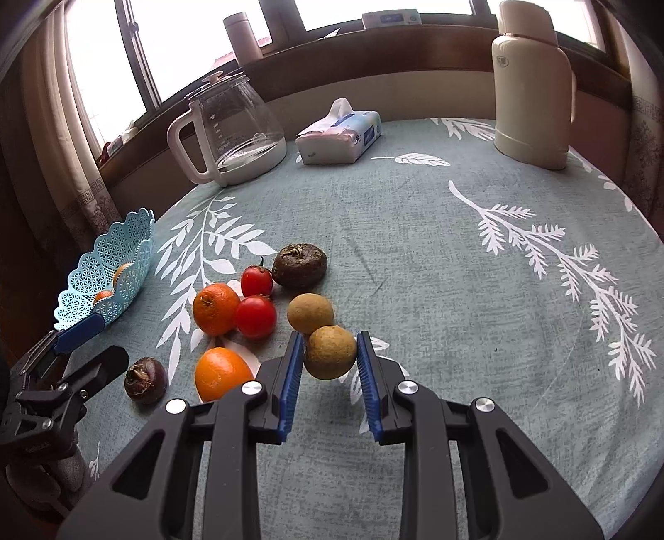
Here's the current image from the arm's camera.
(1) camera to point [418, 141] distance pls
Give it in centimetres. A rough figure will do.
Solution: 34 centimetres.
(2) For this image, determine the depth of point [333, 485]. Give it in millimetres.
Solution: Close to 95 millimetres.
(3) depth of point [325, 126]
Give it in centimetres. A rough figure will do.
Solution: Depth: 34 centimetres.
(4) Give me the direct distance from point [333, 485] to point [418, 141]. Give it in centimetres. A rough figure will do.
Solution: approx 42 centimetres
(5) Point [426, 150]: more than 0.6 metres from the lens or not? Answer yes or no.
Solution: no
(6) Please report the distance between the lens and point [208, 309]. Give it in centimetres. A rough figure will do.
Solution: 17 centimetres, roughly.
